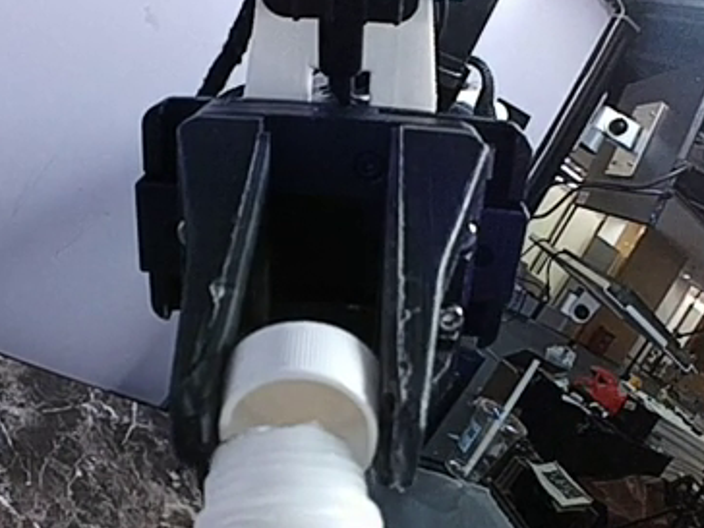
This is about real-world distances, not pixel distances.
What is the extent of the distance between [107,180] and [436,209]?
62.9 centimetres

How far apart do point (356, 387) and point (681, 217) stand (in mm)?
5212

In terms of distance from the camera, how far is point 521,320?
0.955 m

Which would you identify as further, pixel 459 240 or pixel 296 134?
pixel 296 134

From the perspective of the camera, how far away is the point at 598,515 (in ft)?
10.336

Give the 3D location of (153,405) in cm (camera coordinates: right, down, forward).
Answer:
(-24.9, 17.6, 79.5)

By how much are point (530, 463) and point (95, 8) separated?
3.122 metres

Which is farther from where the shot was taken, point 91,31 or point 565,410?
point 565,410

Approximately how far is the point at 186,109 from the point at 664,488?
13.537ft

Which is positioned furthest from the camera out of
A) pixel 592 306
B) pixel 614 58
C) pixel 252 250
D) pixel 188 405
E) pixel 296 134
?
pixel 592 306

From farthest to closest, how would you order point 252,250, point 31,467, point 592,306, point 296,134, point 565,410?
point 565,410 → point 592,306 → point 31,467 → point 296,134 → point 252,250

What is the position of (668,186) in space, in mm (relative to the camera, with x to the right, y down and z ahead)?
(372, -97, 720)

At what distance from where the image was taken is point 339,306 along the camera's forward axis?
173 millimetres

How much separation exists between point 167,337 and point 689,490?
3924mm

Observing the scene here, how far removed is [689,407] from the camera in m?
4.295

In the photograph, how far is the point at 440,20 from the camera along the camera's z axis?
0.213 m

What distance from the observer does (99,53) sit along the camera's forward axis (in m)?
0.638

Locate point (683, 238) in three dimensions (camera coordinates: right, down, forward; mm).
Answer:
(2543, -239, 4673)

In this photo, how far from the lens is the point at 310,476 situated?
88 millimetres

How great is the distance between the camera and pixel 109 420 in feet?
2.135

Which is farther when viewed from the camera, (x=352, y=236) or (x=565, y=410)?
(x=565, y=410)

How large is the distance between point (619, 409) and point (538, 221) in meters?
3.328

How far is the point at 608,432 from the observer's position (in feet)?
11.417
